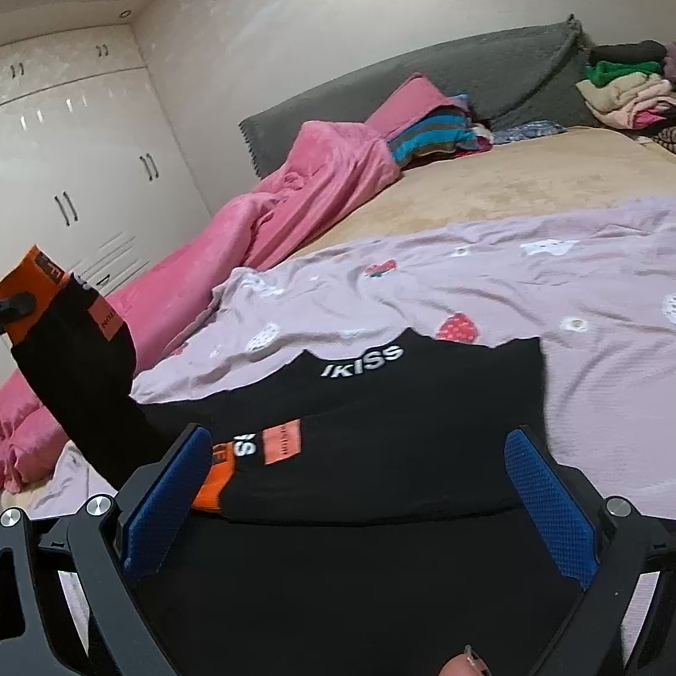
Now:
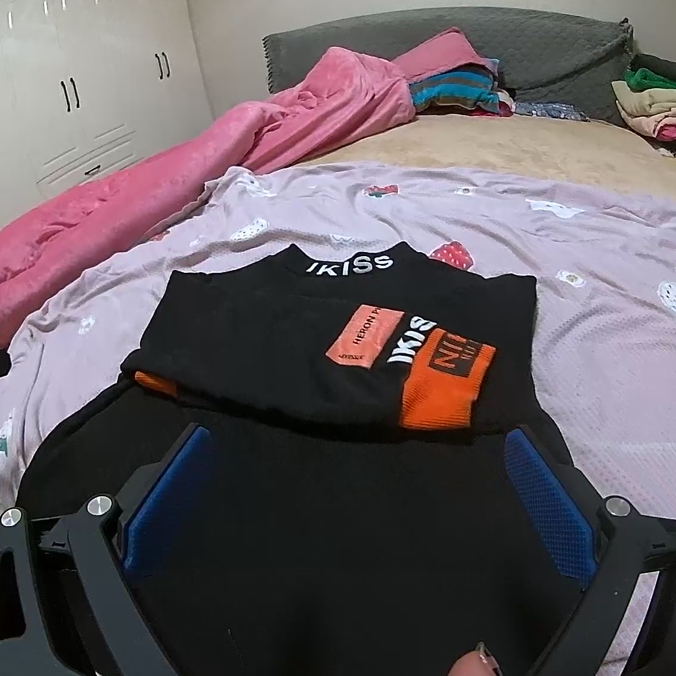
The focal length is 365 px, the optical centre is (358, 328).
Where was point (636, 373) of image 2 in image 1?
[651, 409]
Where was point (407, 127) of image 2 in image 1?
[394, 187]
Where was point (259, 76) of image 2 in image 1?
[243, 162]
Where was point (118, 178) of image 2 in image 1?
[128, 292]
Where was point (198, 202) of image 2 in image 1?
[210, 309]
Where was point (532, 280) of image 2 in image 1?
[537, 342]
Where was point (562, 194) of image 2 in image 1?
[554, 228]
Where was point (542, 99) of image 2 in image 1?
[516, 122]
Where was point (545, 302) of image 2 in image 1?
[553, 357]
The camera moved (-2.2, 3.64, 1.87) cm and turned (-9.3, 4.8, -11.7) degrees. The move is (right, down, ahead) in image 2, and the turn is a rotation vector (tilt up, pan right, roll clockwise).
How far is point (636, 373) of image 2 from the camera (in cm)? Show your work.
Match in image 1: (651, 409)
Lens distortion: too large to triangulate
Estimated depth ≈ 23.5 cm
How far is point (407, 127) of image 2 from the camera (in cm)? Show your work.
Match in image 1: (394, 187)
Lens distortion: too large to triangulate
Estimated depth ≈ 121.2 cm
